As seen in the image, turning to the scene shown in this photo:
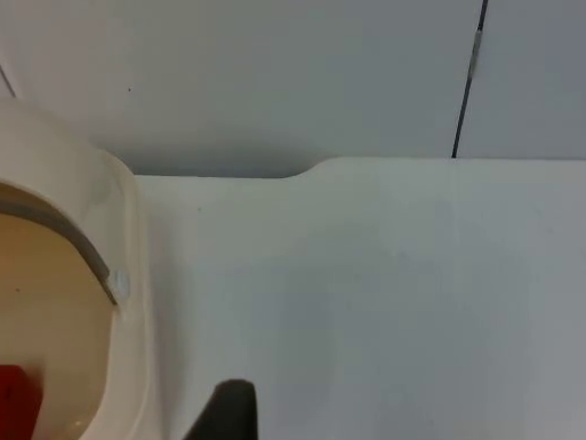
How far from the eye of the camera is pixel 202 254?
609mm

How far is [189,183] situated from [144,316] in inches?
10.41

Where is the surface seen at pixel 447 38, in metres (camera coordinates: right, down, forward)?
(0.119, -0.140, 0.546)

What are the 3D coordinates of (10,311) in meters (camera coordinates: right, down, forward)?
(-0.234, 0.076, 0.578)

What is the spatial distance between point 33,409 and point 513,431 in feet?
1.148

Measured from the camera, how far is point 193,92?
614 millimetres

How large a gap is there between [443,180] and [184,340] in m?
0.277

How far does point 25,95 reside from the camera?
631mm

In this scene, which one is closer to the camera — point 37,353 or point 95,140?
point 37,353

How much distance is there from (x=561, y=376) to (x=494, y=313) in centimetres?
6.8

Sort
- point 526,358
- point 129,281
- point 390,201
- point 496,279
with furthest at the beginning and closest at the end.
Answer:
point 390,201
point 496,279
point 526,358
point 129,281

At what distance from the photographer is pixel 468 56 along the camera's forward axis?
1.837 ft

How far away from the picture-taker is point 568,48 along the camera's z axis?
1.794ft

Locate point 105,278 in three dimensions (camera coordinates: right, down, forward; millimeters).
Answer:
(-106, 33, 393)

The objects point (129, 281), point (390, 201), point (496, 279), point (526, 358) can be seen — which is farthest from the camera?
point (390, 201)

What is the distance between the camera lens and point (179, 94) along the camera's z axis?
2.026 ft

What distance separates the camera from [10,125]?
1.219 ft

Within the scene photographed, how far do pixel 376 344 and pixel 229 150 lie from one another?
246 mm

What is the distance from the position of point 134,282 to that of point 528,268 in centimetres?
33.1

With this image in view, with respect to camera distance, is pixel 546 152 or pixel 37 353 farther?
pixel 546 152

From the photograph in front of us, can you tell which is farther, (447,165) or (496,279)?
(447,165)

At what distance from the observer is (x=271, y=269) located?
594 millimetres

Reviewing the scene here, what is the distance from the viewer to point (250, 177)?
0.704 m
